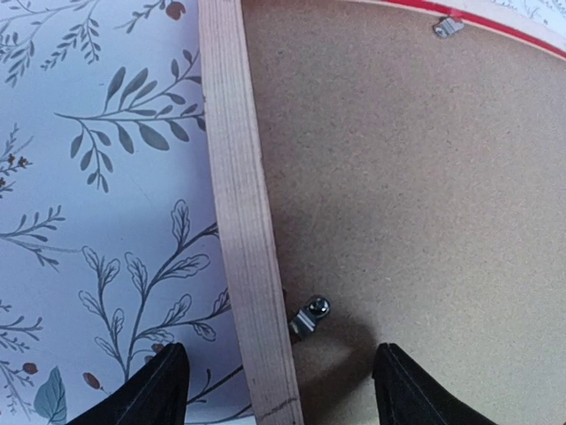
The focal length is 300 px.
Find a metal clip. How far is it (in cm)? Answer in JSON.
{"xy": [315, 310], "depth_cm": 10.0}
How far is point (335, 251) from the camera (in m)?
0.103
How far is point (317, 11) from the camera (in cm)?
10.7
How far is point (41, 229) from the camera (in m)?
0.088
